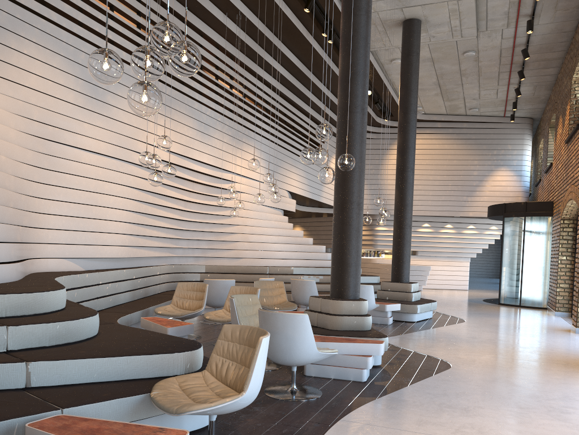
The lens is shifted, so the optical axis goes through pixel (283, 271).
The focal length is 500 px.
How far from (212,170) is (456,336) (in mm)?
5454

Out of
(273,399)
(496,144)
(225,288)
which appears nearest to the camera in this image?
(273,399)

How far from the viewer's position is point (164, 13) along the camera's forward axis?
8210 mm

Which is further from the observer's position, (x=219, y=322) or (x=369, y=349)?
(x=219, y=322)

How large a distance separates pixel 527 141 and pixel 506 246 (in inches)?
228

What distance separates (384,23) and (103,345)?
30.7ft

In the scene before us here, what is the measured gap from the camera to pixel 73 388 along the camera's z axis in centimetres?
311

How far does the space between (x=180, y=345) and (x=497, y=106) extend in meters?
15.6

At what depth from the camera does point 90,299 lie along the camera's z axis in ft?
21.3

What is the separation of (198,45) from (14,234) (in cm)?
570

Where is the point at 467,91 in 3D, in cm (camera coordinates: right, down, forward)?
(541, -529, 1468)

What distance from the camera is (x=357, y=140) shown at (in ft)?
19.8

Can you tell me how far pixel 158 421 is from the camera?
324cm

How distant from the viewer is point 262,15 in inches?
376

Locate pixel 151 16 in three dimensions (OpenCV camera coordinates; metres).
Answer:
(-2.09, -4.04, 7.91)

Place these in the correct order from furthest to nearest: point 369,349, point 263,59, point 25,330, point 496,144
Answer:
point 496,144
point 263,59
point 369,349
point 25,330

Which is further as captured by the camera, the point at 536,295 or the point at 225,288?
the point at 536,295

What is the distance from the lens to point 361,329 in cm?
594

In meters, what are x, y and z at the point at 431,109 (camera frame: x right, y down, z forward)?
(4.94, -5.39, 16.64)

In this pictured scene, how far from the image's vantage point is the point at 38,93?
592cm

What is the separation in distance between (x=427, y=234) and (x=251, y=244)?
967 cm

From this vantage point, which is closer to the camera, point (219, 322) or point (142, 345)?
point (142, 345)

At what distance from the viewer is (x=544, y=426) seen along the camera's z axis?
12.5 ft
